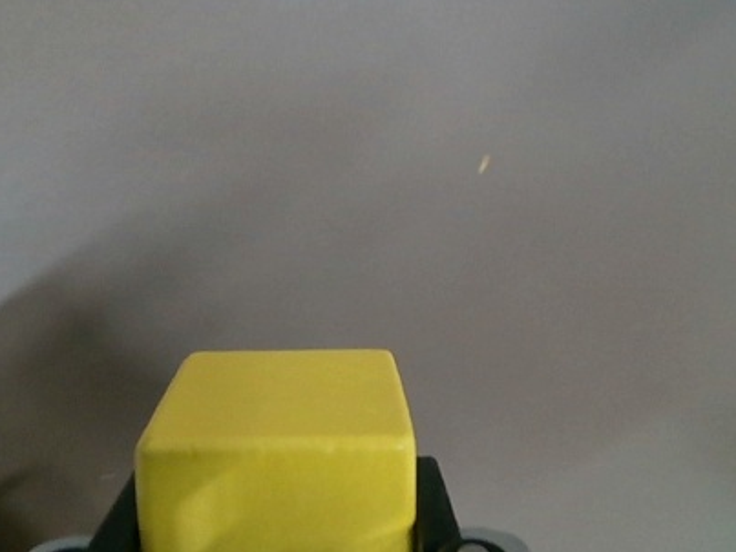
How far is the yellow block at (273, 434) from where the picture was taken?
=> ~12.2 centimeters
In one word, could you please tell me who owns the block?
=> Unknown
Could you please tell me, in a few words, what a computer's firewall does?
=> Filters network traffic
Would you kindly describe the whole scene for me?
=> A yellow block with rounded edges sits at the bottom of the view, with dark gripper parts visible on either side of it. Behind it is a plain greyish surface with soft shadows, darker toward the lower left, and a tiny pale speck.
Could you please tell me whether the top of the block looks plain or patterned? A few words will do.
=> Plain, with no pattern
